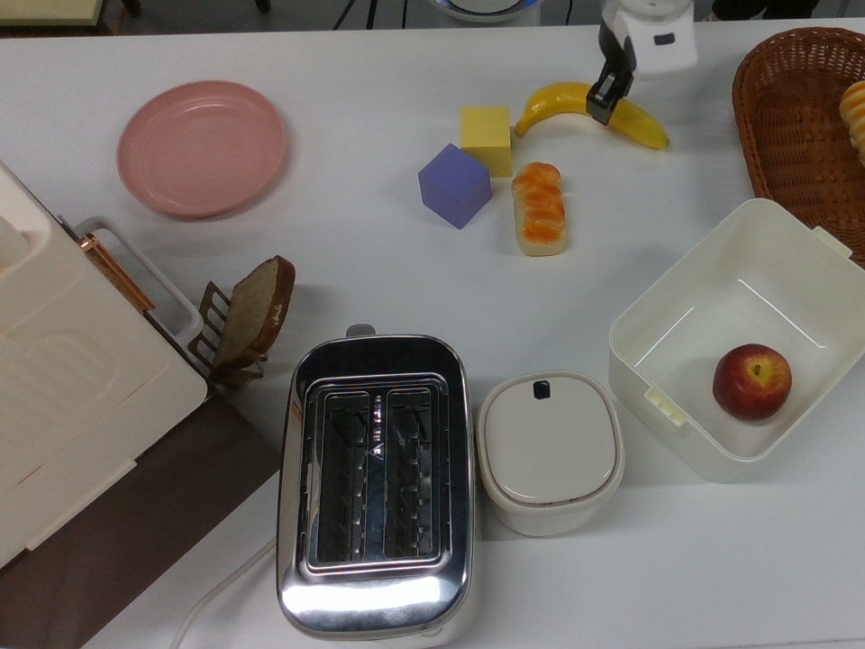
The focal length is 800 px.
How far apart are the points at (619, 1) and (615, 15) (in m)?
0.021
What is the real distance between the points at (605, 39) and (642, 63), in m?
0.091
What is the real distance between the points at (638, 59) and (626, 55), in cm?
7.3
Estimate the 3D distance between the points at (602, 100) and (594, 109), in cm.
4.7
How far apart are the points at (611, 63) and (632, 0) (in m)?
0.111
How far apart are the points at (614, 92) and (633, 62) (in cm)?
13.6
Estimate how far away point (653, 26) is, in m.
0.788
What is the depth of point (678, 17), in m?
0.792
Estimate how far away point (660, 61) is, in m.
0.790
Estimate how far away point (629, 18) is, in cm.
78.6
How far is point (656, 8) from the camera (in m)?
0.773
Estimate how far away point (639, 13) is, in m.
0.781
